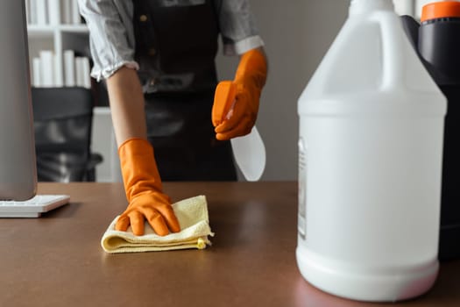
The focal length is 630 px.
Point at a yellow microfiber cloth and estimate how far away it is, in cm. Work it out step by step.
Pixel: (170, 241)
Endpoints: (102, 247), (208, 220)
Apparent span = √((208 − 102)² + (247 − 220)²) = 109 px
Actual span ≈ 19.2 cm
Distance = focal length × actual span / apparent span = 630 × 19.2 / 109 = 111.0 cm
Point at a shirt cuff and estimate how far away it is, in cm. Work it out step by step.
Pixel: (112, 69)
Endpoints: (91, 75), (137, 62)
Apparent span = √((137 − 91)² + (75 − 62)²) = 48 px
Actual span ≈ 11.8 cm
Distance = focal length × actual span / apparent span = 630 × 11.8 / 48 = 154.9 cm
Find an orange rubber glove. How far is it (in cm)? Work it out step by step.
Pixel: (144, 191)
Endpoints: (131, 139), (158, 234)
Apparent span = √((158 − 131)² + (234 − 139)²) = 99 px
Actual span ≈ 20.9 cm
Distance = focal length × actual span / apparent span = 630 × 20.9 / 99 = 133.0 cm
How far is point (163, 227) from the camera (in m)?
1.15
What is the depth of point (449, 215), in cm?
99.9
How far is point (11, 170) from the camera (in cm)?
109.2
